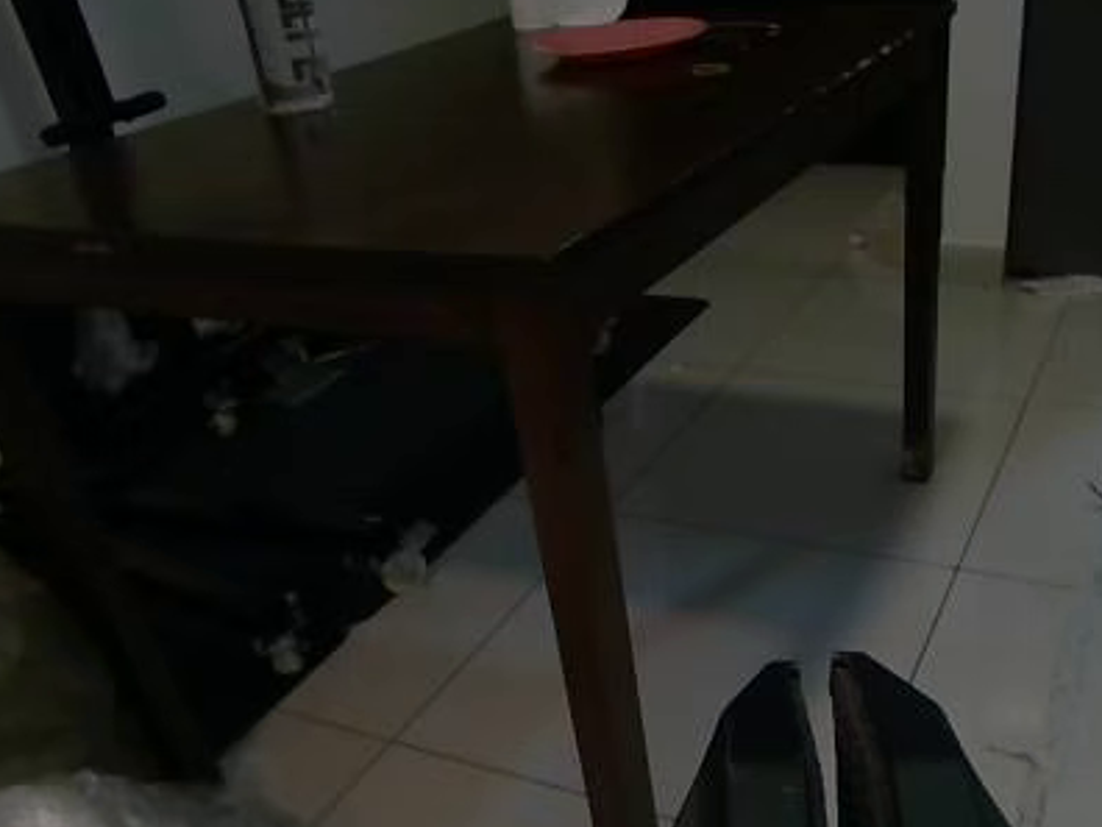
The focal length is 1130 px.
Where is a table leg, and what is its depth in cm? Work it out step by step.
Position in the image: (919, 179)
Opposite edges: (912, 480), (928, 68)
Apparent size = √((928 - 912)² + (480 - 68)²) = 412 px
Real size ≈ 59.0 cm
Depth = focal length · real size / apparent size = 1130 · 59.0 / 412 = 161.8 cm
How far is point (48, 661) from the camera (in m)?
1.036
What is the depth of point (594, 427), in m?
0.775
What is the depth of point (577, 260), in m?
0.704
